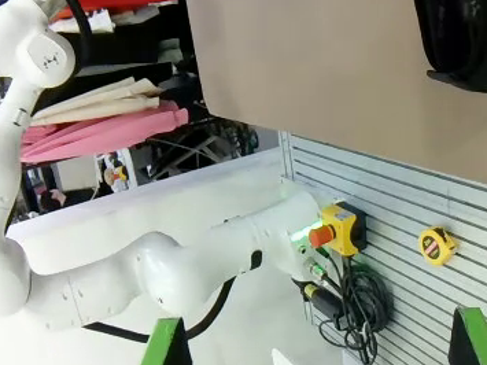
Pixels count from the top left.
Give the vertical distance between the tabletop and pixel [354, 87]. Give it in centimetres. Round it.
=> Its height is 0 centimetres.
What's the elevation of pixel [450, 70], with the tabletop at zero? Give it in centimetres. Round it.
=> Its height is 9 centimetres.
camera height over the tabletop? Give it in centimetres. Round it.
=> The camera is at 37 centimetres.
